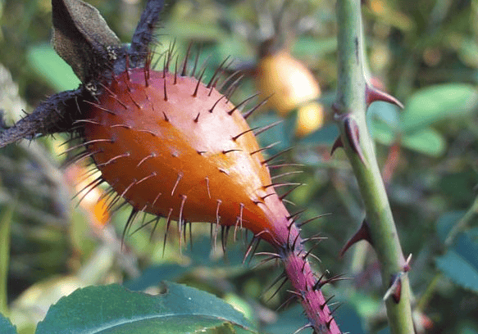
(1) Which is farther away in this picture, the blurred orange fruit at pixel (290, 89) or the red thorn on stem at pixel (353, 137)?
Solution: blurred orange fruit
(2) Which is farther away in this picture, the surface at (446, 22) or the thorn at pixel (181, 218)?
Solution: surface at (446, 22)
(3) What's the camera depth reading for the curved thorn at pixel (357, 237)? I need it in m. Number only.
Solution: 0.102
